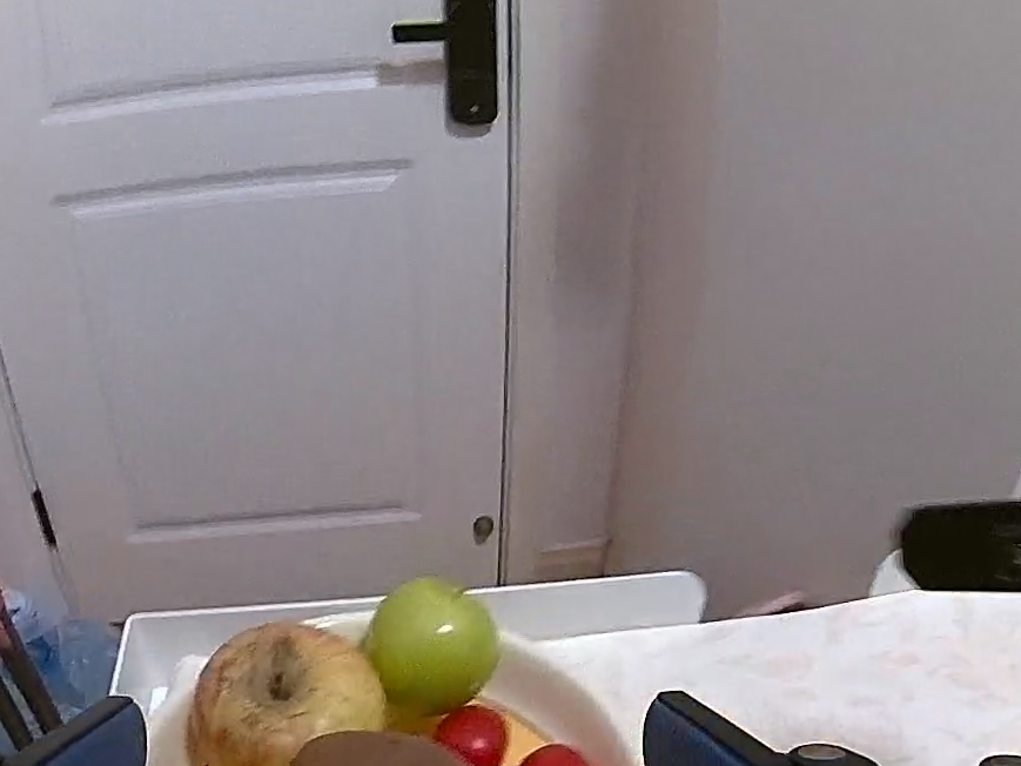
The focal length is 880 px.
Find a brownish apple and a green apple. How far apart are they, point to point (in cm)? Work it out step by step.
Brownish apple: at (284, 705), depth ≈ 30.1 cm
Green apple: at (434, 644), depth ≈ 33.2 cm
Difference in the image plane ≈ 5.6 cm
Depth difference = 33.2 − 30.1 = 3.1 cm
Straight-line distance = √(difference in the image plane² + depth difference²) = √(5.6² + 3.1²) = 6.4 cm
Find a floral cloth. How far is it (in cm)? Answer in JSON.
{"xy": [878, 693], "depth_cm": 37.2}
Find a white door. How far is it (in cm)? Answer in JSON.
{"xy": [232, 162], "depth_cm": 108.6}
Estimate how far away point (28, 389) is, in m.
1.24
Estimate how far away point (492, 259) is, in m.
1.20
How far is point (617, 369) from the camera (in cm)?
131.7
